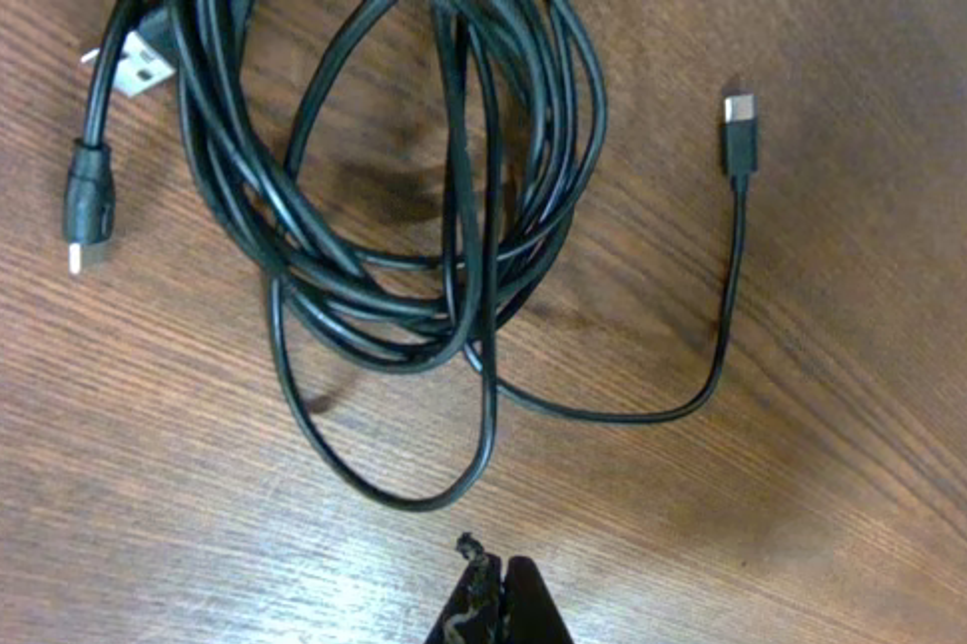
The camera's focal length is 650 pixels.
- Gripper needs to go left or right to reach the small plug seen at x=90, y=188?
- Left.
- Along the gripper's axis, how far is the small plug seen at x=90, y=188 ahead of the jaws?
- Approx. 60 mm.
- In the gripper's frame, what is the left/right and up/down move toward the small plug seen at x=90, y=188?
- 84 mm left, 47 mm up.
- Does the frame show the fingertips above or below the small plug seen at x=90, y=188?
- Below.
